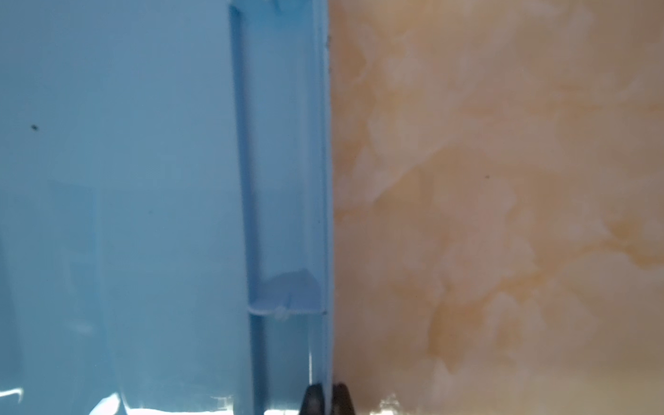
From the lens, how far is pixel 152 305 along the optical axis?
0.307 ft

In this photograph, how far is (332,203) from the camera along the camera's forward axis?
0.089 metres

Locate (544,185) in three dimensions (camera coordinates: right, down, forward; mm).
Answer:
(58, -5, 88)

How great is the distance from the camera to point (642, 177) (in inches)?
3.44

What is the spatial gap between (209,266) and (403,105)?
0.069m

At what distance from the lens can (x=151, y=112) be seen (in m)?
0.088

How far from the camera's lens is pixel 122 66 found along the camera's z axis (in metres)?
0.087

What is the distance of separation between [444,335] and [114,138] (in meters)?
0.108

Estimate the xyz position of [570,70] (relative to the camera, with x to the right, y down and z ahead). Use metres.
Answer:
(0.062, -0.033, 0.085)

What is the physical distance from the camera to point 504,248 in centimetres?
9.0

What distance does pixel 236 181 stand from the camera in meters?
0.090

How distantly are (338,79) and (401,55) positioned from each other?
0.017 m

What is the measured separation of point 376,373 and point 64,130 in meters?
0.111

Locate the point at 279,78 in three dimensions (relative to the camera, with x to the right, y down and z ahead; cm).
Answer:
(-1.5, -3.2, 8.7)

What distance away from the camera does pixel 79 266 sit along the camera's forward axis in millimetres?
92

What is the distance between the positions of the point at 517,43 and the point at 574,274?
0.200 feet

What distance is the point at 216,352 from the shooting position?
3.74 inches
